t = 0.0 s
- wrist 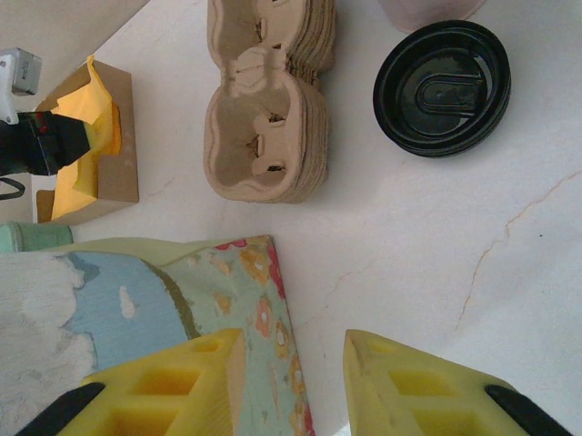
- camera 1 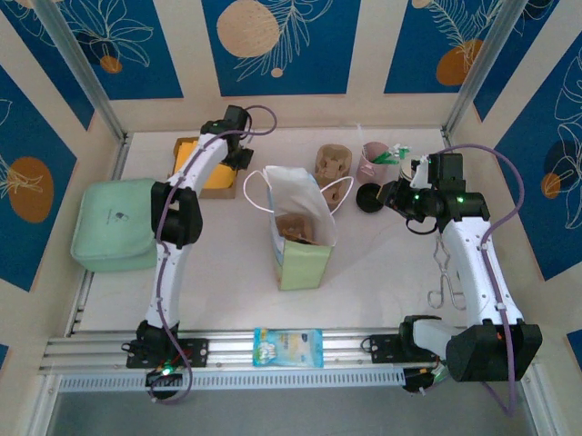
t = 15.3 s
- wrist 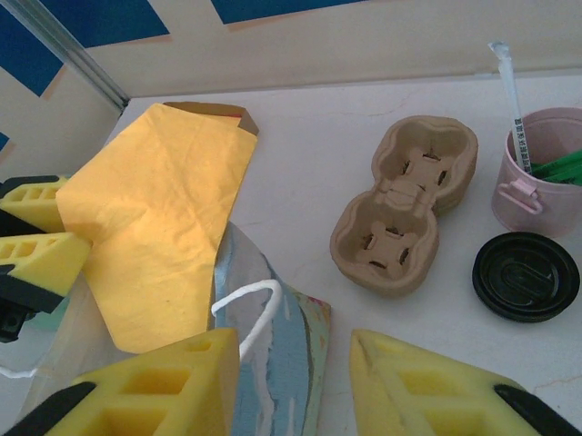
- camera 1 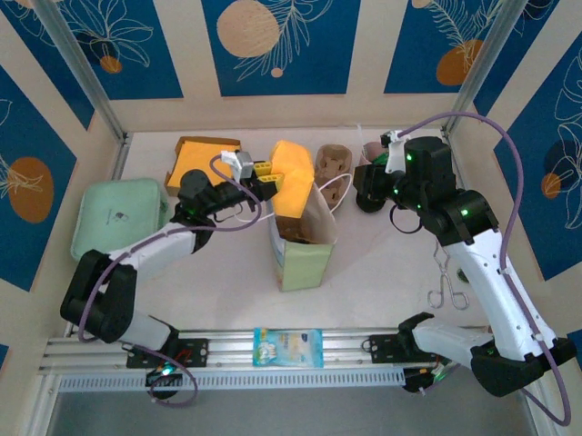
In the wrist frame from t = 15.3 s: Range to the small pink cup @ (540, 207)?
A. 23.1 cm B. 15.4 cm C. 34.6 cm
C
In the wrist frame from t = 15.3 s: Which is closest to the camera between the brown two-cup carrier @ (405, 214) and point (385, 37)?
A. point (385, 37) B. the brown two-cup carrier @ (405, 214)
B
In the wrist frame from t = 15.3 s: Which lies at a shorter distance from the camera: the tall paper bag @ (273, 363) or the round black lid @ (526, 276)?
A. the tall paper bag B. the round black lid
A
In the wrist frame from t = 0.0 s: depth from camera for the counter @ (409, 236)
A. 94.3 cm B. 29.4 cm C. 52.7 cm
B
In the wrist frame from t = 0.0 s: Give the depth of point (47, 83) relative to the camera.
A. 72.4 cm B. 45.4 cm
A
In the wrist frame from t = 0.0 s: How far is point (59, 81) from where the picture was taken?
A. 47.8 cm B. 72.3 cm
B
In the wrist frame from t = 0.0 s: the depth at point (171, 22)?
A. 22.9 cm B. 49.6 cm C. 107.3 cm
B
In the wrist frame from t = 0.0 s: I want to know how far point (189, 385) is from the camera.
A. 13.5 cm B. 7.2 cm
B
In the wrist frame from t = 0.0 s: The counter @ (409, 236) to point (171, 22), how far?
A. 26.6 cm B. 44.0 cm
B
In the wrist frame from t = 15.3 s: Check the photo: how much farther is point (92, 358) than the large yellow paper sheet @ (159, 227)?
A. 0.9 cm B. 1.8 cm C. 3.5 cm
C
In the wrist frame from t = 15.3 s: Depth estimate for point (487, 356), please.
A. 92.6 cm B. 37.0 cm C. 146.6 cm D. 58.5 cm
B
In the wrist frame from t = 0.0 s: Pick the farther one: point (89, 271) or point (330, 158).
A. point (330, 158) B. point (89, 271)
A
